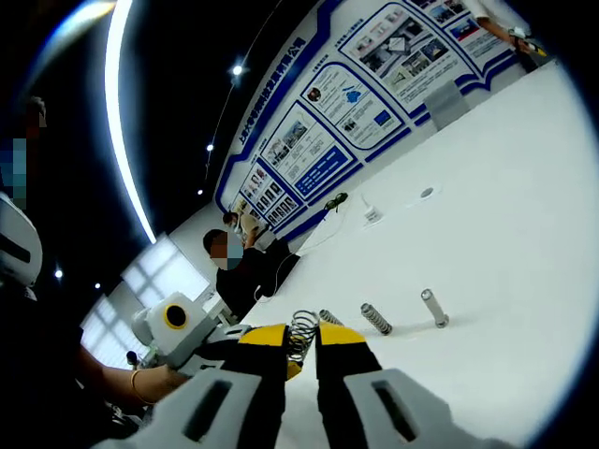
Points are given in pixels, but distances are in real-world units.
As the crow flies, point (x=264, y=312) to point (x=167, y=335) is twenty inches.
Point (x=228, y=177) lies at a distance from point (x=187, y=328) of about one hundred sixty-one inches.
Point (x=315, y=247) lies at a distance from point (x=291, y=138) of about eighty-five inches.
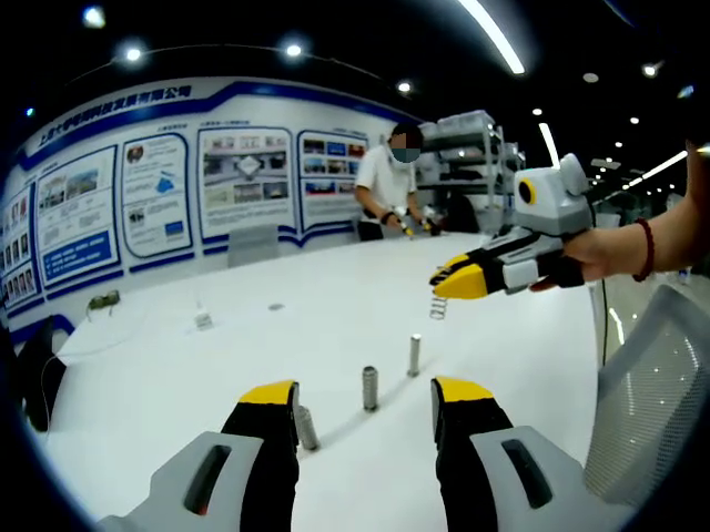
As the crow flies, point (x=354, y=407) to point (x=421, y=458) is four inches.
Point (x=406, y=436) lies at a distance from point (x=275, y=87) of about one hundred nine inches.
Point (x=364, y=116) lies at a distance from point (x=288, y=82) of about forty-three inches.
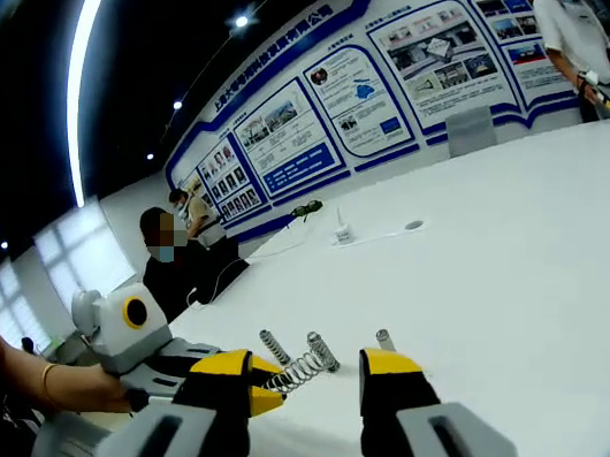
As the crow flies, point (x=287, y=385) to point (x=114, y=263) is one hundred ninety-one inches.
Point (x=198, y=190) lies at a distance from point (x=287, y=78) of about one hundred three inches.
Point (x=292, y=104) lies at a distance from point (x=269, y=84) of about fifteen inches.
